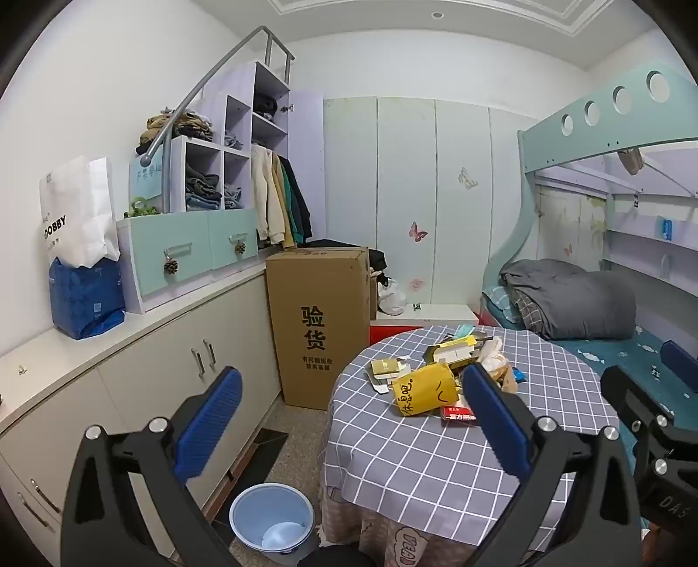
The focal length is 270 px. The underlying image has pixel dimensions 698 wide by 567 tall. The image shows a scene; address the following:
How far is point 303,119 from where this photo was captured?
60.56 inches

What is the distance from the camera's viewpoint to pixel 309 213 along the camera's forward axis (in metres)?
1.72

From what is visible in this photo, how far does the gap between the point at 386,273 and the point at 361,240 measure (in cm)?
28.1

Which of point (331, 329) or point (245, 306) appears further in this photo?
point (331, 329)

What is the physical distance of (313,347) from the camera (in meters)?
1.26

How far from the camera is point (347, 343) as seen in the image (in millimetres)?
1238

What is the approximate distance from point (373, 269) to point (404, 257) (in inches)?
11.59

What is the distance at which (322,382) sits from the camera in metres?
1.31

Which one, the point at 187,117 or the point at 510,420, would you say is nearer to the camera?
the point at 510,420

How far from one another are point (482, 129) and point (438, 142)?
355mm

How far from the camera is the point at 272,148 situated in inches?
63.30

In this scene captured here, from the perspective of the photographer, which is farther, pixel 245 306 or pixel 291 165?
pixel 291 165

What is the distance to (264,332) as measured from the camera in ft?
4.04

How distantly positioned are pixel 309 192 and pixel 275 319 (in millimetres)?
898

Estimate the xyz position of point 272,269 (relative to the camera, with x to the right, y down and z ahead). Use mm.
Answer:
(-355, -103, 1182)

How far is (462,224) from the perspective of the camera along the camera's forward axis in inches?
65.23

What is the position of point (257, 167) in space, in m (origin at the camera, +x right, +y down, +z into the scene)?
(-0.479, -0.637, 1.215)

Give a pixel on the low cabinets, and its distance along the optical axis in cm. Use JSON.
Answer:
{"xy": [175, 349], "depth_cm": 66.2}
